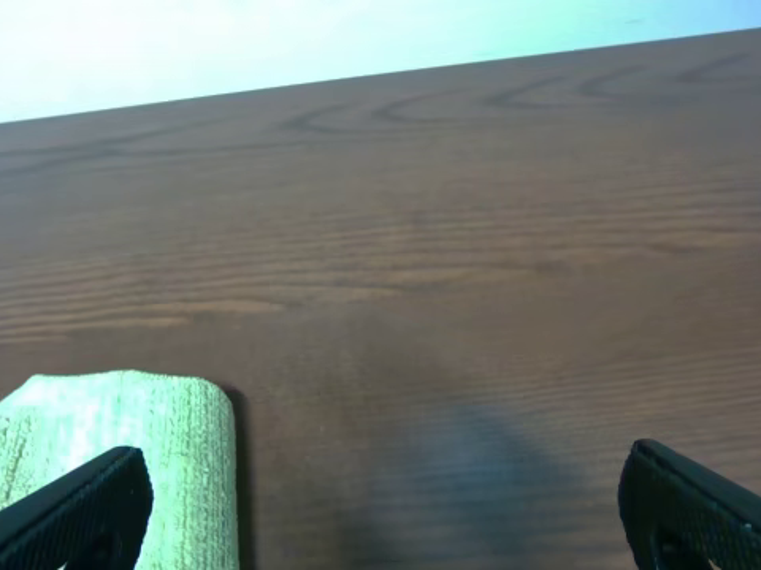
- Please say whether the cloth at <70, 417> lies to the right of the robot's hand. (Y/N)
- N
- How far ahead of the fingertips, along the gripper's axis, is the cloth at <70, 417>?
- 112 mm
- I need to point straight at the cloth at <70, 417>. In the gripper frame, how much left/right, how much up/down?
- left by 139 mm and down by 85 mm
